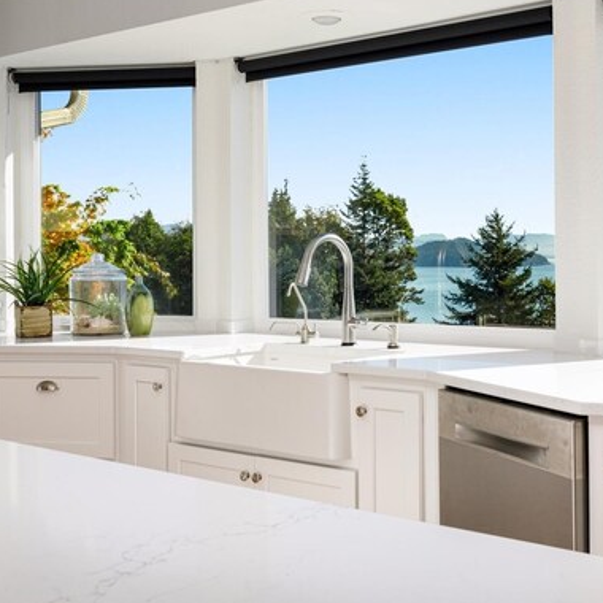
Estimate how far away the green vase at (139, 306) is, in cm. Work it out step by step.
Opposite edges: (141, 276), (140, 337)
Real size ≈ 25.2 cm
Size in pixels = √((141 − 140)² + (337 − 276)²) = 61 px
Focal length ≈ 900 px
Distance = focal length × real size / size in pixels = 900 × 25.2 / 61 = 371.8 cm
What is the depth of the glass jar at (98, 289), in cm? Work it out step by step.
Opposite edges: (98, 253), (98, 336)
Real size ≈ 35.0 cm
Size in pixels = 336 − 253 = 83 px
Distance = focal length × real size / size in pixels = 900 × 35.0 / 83 = 379.5 cm
